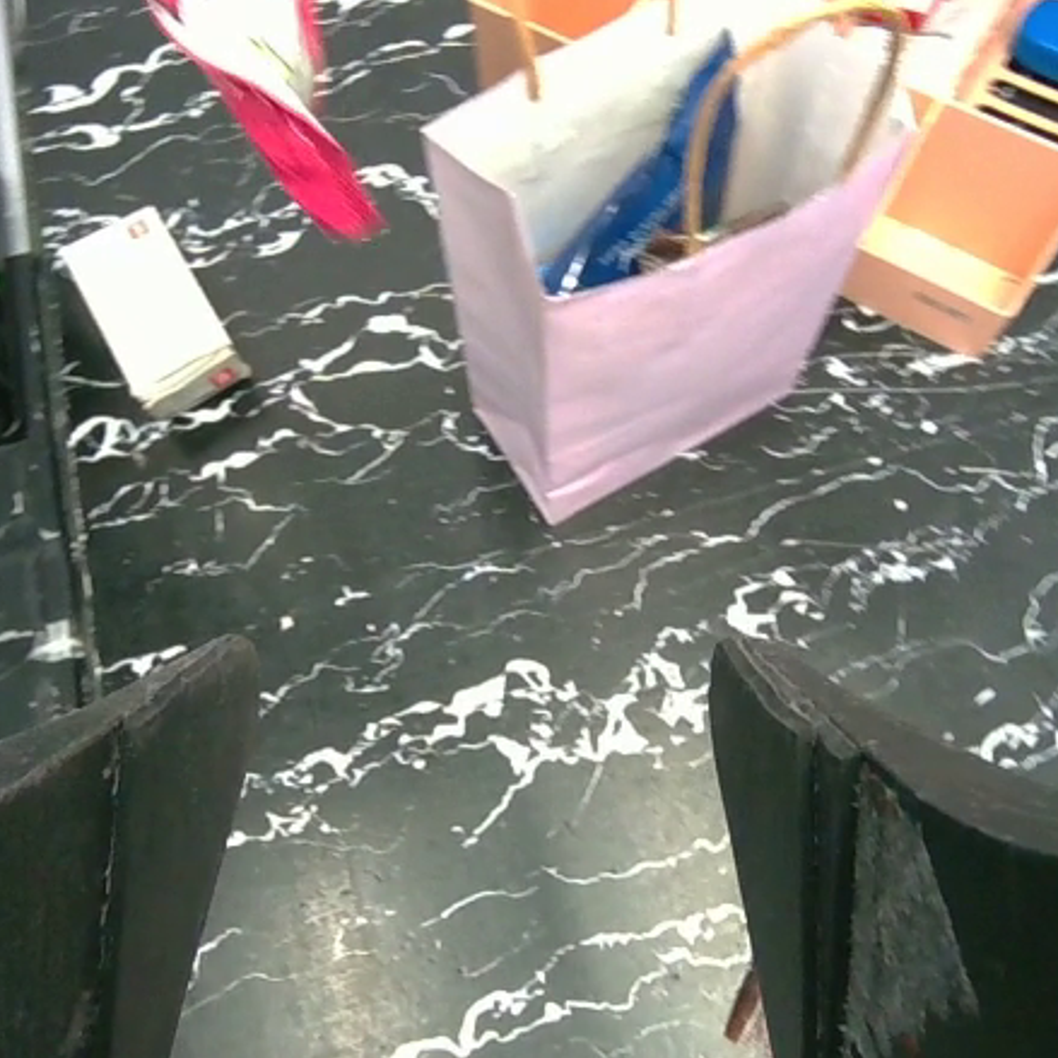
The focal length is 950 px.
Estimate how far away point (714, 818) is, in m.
0.433
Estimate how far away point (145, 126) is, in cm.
59.3
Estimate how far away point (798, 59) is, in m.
0.349
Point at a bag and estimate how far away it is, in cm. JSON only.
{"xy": [601, 381], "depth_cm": 35.9}
